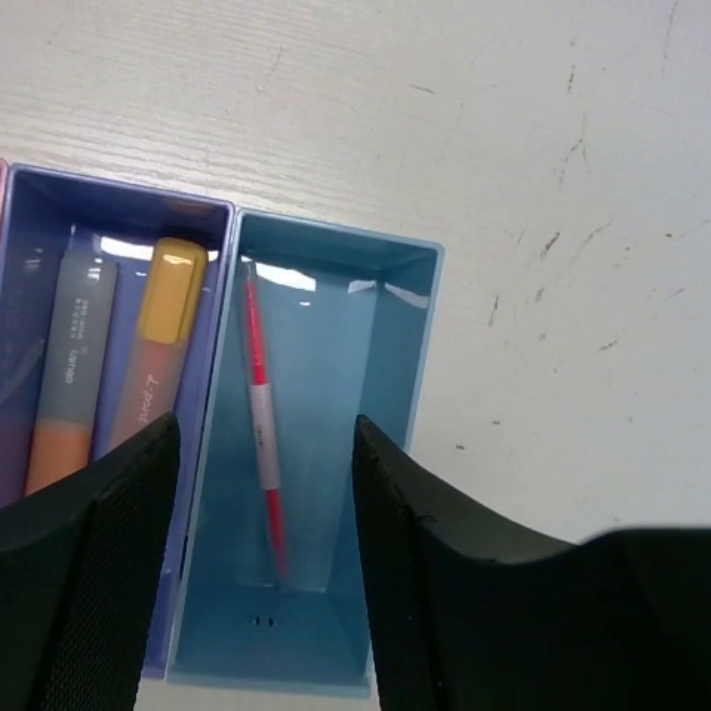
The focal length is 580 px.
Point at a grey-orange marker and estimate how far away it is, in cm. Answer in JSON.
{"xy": [74, 393], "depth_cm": 24.3}
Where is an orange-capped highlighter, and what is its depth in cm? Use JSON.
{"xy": [163, 356], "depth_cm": 24.6}
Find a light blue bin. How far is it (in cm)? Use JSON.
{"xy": [400, 385], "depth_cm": 22.3}
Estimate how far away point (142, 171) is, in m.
0.258
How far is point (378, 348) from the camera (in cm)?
26.1
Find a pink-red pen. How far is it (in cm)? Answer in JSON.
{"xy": [264, 430], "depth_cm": 26.7}
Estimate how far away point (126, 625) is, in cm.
10.1
